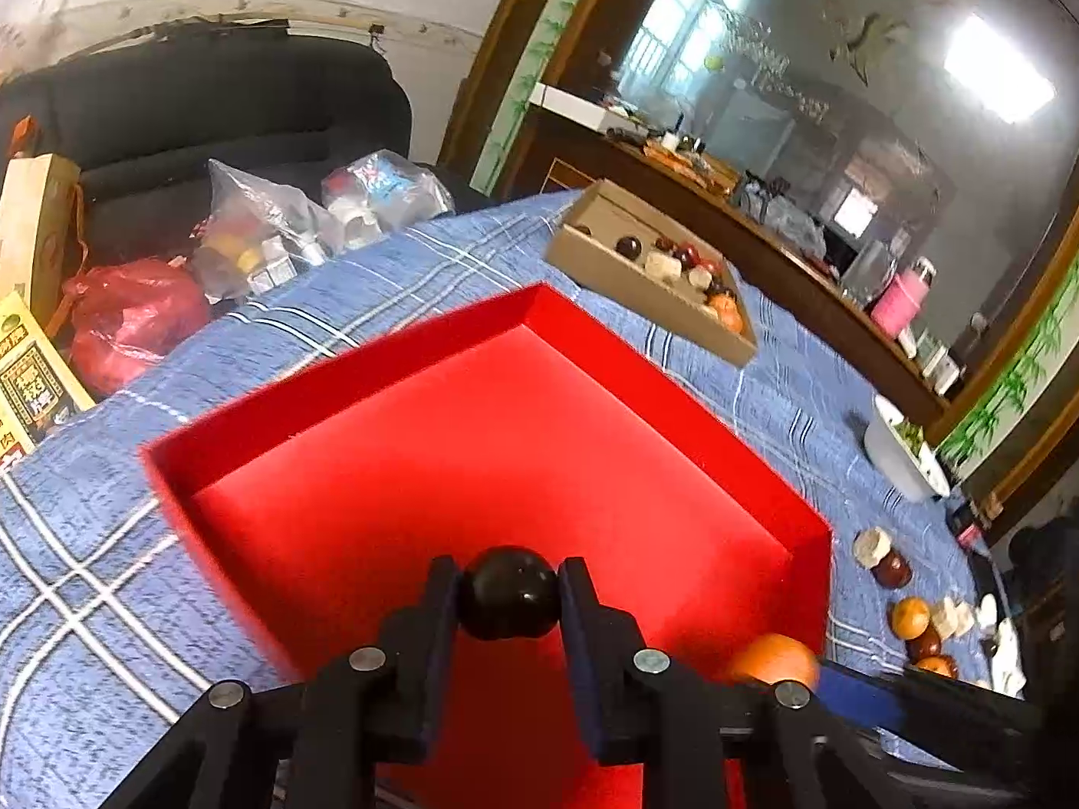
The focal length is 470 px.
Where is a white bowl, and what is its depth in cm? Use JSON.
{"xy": [897, 455], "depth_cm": 36.7}
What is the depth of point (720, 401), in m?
0.336
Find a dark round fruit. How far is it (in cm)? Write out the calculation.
Pixel: (510, 593)
Opposite edges: (510, 547), (510, 639)
Span in pixels = 639 - 547 = 92 px
Physical span ~ 2.4 cm
Depth = focal length * physical span / span in pixels = 470 * 2.4 / 92 = 12.3 cm
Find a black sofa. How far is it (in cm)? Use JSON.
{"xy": [169, 117], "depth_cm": 52.2}
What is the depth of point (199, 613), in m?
0.111
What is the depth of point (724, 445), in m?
0.249
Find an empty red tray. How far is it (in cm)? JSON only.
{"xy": [437, 455], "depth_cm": 19.2}
